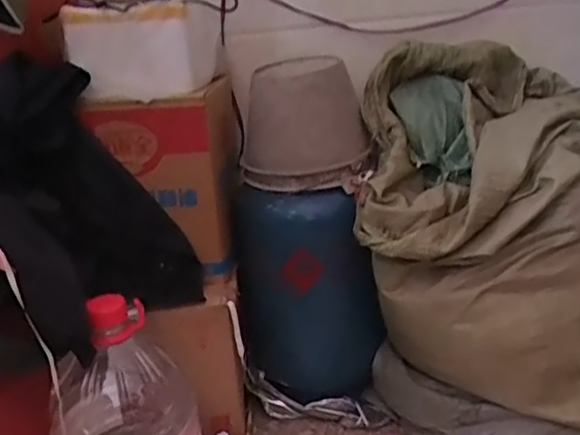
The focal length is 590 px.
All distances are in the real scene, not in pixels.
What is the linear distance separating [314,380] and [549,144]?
2.257ft

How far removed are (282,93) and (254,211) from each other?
9.07 inches

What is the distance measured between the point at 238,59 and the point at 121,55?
336 millimetres

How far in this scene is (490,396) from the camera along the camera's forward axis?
1.001 metres

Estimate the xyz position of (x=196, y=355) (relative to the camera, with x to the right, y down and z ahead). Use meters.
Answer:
(-0.173, 0.255, 1.083)

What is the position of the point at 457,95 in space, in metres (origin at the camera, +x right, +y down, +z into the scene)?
(0.276, -0.201, 0.963)

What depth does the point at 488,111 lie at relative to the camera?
1021mm

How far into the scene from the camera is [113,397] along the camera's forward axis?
0.905m

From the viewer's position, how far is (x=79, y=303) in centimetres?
88.1

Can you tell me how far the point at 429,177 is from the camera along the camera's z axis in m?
1.004

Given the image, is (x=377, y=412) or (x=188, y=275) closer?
(x=188, y=275)

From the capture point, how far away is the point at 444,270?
0.985m

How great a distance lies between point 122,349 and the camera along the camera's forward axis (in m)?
0.909

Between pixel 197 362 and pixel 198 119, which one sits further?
pixel 197 362

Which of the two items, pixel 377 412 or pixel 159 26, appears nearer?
pixel 159 26

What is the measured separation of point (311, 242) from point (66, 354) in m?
0.466

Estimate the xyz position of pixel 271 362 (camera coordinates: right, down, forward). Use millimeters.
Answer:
(-41, 316, 1275)

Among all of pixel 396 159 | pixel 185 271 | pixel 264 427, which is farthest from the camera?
pixel 264 427

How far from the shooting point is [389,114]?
102.3cm

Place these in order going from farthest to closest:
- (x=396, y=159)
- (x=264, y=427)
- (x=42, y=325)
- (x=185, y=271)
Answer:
1. (x=264, y=427)
2. (x=185, y=271)
3. (x=396, y=159)
4. (x=42, y=325)

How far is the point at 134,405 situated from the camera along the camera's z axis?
35.41 inches

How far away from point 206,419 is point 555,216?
73.3cm

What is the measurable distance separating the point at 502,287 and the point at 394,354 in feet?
0.995
